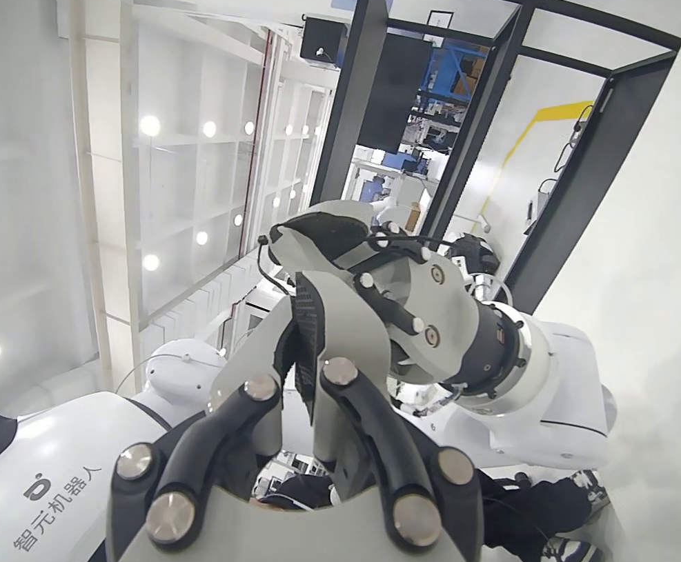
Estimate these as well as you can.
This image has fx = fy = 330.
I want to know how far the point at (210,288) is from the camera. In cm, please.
417.7 centimetres
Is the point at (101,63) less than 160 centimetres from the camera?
no
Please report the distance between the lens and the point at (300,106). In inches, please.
184.4 inches
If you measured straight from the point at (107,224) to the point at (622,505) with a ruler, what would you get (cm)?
332.4 centimetres
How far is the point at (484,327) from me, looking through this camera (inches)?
9.2 inches
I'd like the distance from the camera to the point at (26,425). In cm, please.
30.5 centimetres
